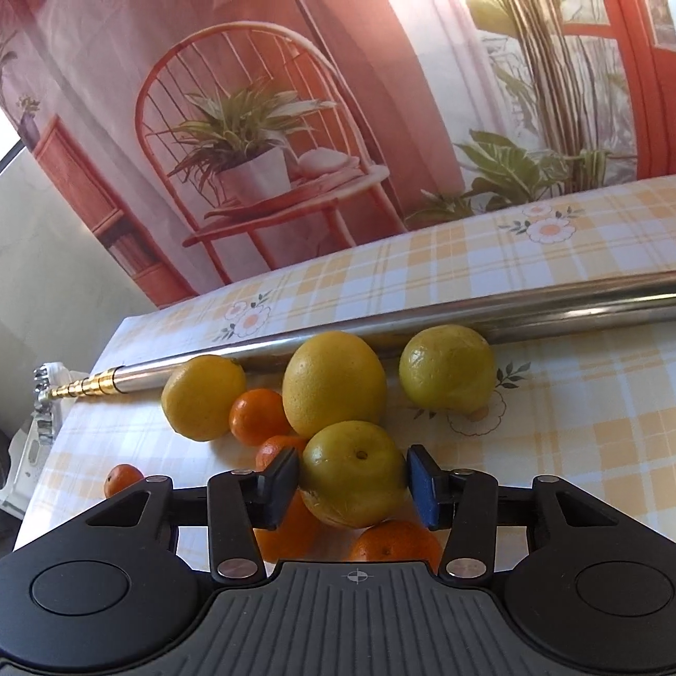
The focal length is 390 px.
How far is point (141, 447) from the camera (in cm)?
29.8
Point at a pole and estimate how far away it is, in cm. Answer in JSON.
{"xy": [605, 307], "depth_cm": 17.0}
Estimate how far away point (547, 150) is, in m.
0.45
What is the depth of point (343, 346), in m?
0.19
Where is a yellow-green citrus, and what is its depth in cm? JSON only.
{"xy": [354, 468], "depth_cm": 12.6}
